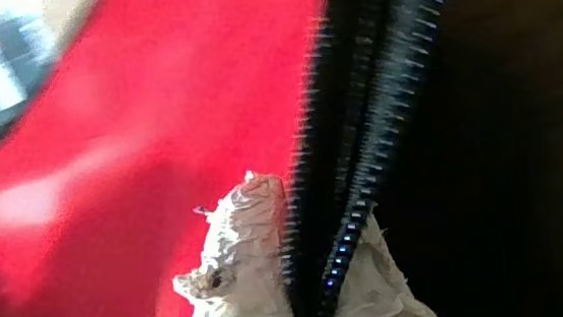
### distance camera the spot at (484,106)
21.7 centimeters.

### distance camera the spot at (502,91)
21.1 centimeters.

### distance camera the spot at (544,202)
21.2 centimeters.

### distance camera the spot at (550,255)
21.5 centimeters.

